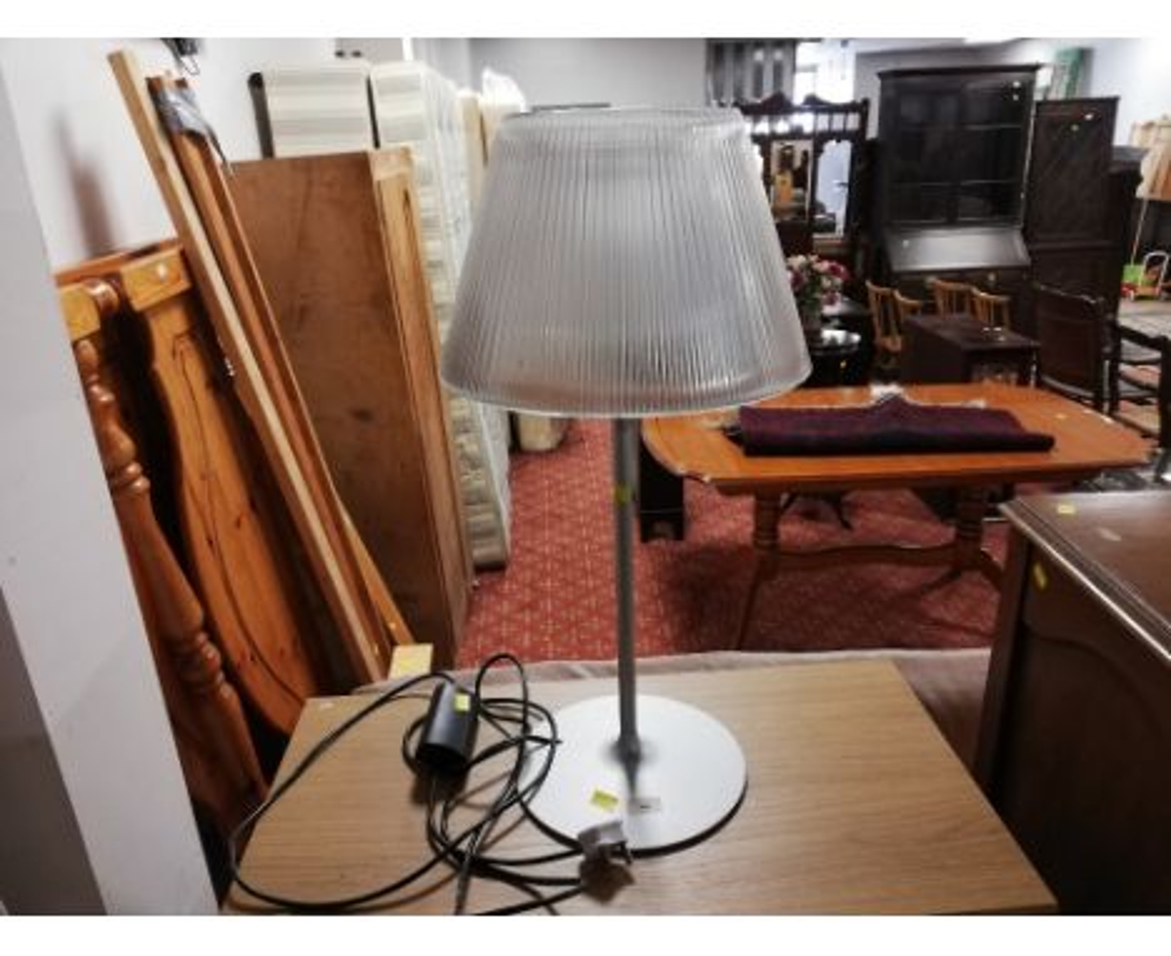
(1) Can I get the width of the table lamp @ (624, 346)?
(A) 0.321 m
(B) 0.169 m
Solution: A
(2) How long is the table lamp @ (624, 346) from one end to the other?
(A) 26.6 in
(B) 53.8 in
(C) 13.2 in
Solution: A
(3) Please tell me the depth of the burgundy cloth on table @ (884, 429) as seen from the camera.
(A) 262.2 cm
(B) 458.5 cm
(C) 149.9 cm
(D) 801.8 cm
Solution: A
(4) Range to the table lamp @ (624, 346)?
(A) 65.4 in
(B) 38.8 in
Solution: B
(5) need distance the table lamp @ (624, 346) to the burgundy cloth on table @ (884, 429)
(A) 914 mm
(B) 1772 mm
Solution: B
